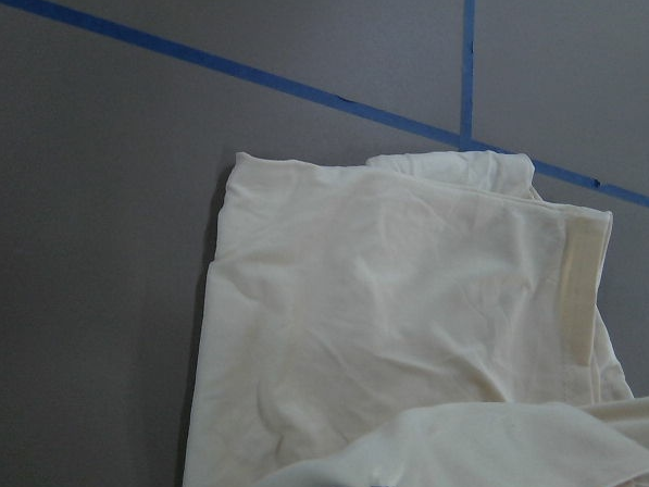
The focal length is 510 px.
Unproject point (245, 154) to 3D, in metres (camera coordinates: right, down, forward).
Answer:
(-0.046, -0.052, 0.296)

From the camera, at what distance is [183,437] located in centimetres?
26.3

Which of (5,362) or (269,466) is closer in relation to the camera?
(5,362)

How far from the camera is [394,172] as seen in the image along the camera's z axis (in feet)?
1.08

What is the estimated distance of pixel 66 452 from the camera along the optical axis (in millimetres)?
244

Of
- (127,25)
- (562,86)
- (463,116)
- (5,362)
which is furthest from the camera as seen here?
(562,86)

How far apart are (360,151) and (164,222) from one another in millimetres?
135

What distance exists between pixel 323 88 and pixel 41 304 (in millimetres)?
211

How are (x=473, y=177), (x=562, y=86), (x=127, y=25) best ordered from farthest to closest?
(x=562, y=86), (x=473, y=177), (x=127, y=25)

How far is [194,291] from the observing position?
28.0 cm

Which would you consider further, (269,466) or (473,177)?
(473,177)

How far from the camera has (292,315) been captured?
0.966 feet

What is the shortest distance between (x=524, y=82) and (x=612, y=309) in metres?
0.19

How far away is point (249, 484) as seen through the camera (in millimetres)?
268

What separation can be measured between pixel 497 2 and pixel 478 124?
0.12m

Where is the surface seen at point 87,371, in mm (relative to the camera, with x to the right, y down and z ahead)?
(-119, 64, 254)

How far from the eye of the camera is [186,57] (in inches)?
12.11

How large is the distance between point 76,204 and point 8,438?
0.12 meters

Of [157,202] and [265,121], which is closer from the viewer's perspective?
[157,202]

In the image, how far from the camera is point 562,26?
1.432ft

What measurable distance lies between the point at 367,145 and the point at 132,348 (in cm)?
19.3

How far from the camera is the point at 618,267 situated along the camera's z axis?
397 mm

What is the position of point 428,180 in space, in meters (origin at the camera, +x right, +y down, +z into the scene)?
(0.070, -0.042, 0.337)
